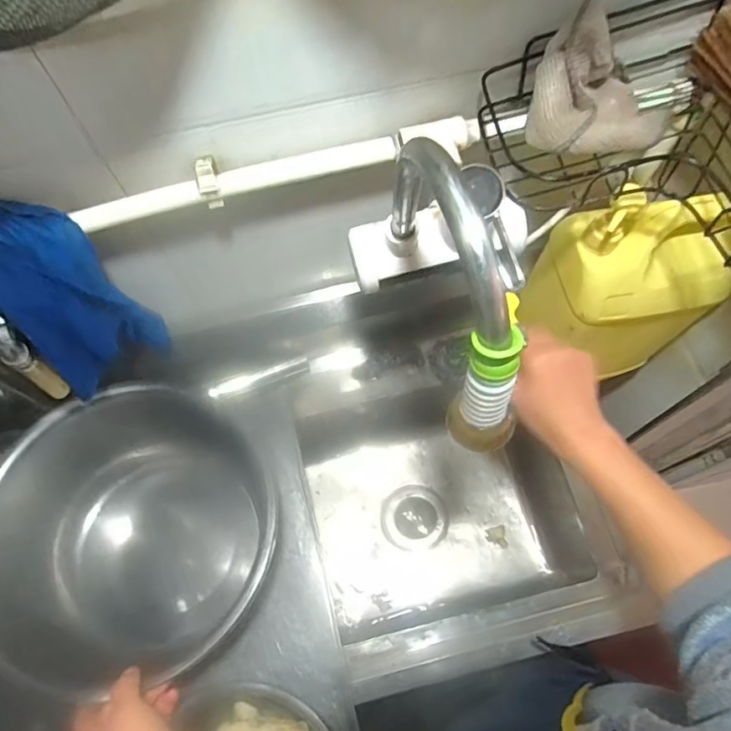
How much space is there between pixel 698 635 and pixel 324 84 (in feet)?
1.657

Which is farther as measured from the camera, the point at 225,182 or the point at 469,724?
the point at 469,724

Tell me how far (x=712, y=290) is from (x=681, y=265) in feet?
0.162

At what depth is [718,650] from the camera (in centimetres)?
31.0

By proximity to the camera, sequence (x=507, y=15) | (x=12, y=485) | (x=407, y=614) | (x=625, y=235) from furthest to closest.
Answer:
(x=407, y=614) → (x=12, y=485) → (x=625, y=235) → (x=507, y=15)

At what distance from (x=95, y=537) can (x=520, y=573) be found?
0.626 metres

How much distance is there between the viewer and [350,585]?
842mm

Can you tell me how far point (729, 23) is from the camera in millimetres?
462

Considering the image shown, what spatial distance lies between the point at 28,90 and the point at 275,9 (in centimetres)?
18.5

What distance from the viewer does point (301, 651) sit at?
0.609m

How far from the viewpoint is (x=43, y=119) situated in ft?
1.432

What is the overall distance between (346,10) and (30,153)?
27.6cm

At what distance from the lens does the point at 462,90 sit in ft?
1.652

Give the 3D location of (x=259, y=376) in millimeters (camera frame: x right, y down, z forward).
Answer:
(-143, 21, 739)

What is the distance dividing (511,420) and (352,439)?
0.801 metres

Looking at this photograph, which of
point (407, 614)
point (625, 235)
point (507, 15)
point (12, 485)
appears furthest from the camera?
point (407, 614)

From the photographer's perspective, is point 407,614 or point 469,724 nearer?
point 469,724

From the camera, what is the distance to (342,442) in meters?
1.149

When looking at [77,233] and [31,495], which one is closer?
[77,233]

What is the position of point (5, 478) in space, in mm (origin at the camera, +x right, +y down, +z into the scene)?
(-402, 131, 600)

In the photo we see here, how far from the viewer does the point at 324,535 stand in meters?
0.875

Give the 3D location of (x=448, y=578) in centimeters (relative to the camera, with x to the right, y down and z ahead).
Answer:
(13.8, 35.8, 85.2)

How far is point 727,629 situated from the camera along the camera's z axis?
33.0cm
